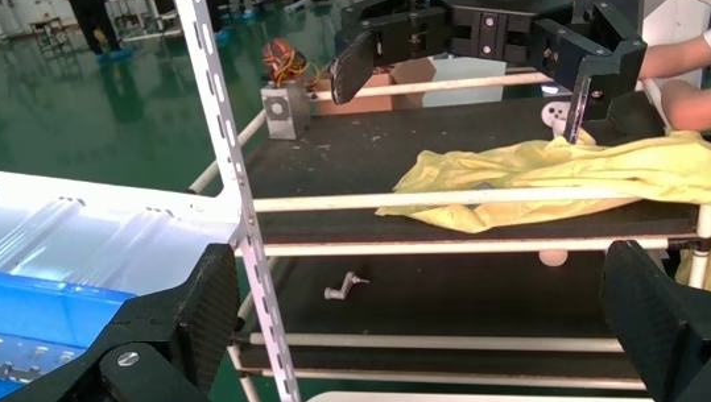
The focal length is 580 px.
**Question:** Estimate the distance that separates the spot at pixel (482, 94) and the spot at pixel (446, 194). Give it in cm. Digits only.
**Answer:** 93

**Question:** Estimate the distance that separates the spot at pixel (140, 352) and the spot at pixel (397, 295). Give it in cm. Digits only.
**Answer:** 145

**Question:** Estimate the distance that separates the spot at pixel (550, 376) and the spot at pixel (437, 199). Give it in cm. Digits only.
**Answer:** 52

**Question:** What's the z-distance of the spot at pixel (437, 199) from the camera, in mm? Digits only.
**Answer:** 1158

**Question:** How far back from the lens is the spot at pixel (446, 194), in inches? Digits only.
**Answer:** 45

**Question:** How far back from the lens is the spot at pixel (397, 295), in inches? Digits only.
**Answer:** 60

